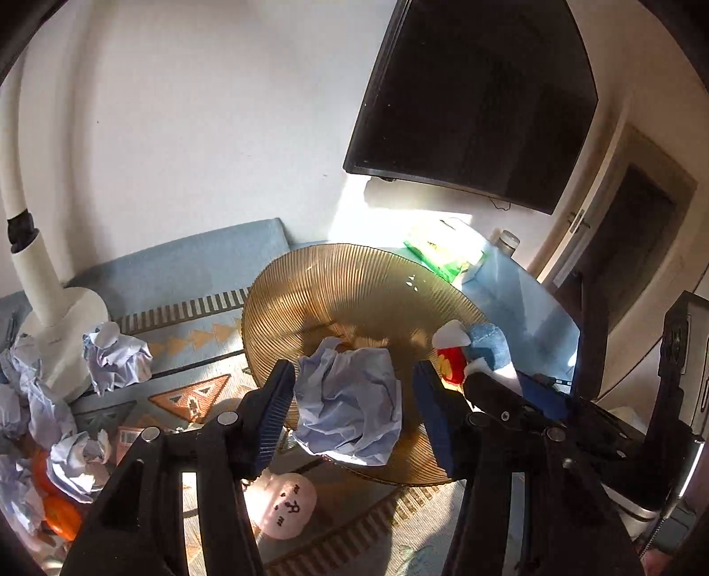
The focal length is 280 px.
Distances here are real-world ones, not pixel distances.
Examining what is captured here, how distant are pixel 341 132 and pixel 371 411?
0.346m

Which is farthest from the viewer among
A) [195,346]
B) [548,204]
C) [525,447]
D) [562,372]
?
[548,204]

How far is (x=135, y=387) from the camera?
180 millimetres

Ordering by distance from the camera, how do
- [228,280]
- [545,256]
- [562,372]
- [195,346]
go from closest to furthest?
1. [195,346]
2. [228,280]
3. [562,372]
4. [545,256]

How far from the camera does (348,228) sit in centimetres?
46.6

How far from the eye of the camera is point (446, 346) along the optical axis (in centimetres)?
15.8

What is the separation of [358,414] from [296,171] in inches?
12.55

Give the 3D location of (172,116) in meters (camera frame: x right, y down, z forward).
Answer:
(-0.189, -0.182, 0.197)

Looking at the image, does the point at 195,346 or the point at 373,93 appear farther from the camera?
the point at 195,346

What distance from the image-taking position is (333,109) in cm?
30.2

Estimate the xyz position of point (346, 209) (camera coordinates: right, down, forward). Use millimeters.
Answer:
(-13, -129, 436)

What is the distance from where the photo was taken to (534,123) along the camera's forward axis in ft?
1.258

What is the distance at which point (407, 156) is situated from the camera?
0.287 metres

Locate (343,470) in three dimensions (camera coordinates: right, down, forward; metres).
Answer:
(-0.009, 0.152, 0.193)

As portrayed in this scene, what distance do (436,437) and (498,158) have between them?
1.548ft

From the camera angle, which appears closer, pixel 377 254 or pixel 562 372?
pixel 377 254

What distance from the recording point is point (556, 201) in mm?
774

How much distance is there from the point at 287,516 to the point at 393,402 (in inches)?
4.53

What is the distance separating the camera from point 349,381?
0.412 feet

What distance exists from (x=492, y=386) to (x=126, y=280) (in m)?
0.382

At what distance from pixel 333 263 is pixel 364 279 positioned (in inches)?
1.70

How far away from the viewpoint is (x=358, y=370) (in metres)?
0.129

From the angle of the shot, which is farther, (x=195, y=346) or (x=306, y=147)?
(x=306, y=147)
